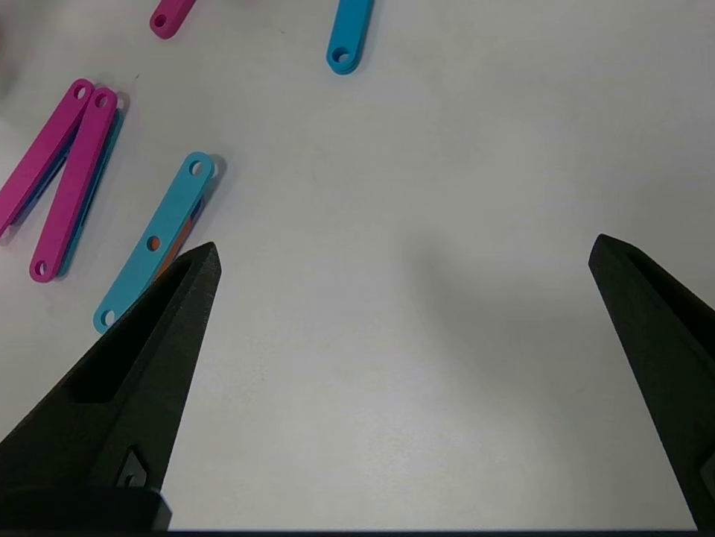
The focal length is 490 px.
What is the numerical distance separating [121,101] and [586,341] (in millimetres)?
313

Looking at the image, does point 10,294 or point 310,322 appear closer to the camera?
point 310,322

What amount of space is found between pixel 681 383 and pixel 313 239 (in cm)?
20.0

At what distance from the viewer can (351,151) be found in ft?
0.877

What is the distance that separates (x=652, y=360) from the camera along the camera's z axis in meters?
0.094

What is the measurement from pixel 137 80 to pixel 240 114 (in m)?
0.086

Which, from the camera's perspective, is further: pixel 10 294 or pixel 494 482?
pixel 10 294

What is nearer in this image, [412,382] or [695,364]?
[695,364]

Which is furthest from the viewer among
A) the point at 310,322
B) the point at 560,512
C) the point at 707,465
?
the point at 310,322

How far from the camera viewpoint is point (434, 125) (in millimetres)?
257

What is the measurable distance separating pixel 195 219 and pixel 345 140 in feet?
0.327

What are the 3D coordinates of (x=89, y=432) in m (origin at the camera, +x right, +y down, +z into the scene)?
(-0.039, 0.024, 0.070)

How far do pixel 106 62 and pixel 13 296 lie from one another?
16.8 centimetres

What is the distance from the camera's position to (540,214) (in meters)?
0.233

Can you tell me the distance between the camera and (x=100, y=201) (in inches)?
12.28

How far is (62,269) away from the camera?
0.311 metres

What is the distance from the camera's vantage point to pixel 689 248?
0.696ft

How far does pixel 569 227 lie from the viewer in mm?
228

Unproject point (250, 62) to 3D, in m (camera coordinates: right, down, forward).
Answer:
(-0.065, -0.125, 0.298)

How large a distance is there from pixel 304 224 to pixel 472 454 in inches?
5.69

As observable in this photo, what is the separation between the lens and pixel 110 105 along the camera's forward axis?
0.308 metres

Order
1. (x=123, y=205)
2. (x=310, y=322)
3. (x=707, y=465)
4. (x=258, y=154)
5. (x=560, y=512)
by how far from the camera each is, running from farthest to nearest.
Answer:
1. (x=123, y=205)
2. (x=258, y=154)
3. (x=310, y=322)
4. (x=560, y=512)
5. (x=707, y=465)

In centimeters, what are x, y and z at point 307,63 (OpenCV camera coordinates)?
(-2.9, -12.0, 28.6)
